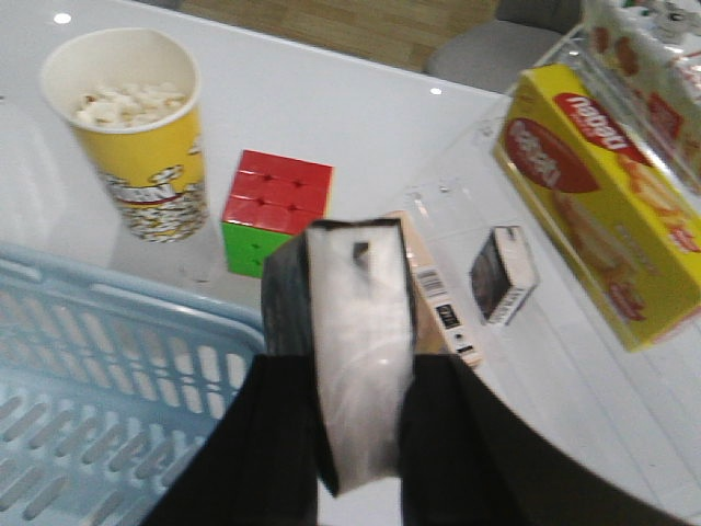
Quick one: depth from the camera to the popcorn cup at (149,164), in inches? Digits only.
17.1
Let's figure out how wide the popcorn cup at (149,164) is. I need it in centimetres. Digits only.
9.9
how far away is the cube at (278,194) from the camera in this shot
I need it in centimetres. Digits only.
48.9
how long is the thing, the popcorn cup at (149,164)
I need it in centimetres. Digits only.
19.3
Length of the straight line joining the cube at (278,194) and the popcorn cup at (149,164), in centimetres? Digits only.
11.2
